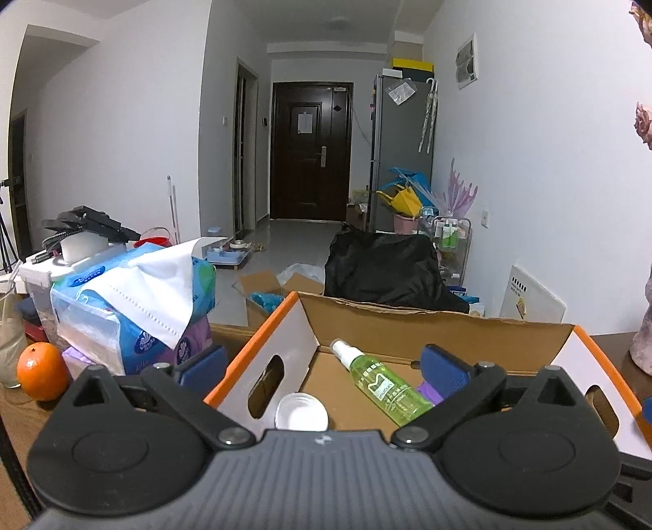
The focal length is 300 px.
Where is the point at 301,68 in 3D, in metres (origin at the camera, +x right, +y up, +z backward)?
(-0.342, 2.983, -3.744)

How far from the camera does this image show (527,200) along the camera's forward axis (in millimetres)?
1078

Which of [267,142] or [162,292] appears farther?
[267,142]

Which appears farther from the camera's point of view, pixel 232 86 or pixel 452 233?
pixel 232 86

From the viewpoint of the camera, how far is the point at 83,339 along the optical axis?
179 mm

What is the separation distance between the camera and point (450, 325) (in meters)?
0.293

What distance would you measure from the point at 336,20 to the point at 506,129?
286.2 cm

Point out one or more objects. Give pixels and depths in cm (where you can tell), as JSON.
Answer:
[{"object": "green spray bottle", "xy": [387, 385], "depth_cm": 24.4}, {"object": "white lid", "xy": [301, 414]}, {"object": "orange", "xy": [40, 371]}, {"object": "open cardboard box", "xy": [428, 330], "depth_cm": 30.0}]

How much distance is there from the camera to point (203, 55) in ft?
6.250

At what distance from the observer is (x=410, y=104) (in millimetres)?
2380

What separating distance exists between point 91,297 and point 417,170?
2.798 metres

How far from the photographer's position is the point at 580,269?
0.727 metres

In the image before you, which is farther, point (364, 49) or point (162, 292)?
point (364, 49)

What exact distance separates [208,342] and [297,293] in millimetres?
112

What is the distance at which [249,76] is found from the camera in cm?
313.3

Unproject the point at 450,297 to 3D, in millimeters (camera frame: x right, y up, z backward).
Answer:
(501, -102, -1145)

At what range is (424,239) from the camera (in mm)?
1299

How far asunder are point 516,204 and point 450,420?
143.4 cm
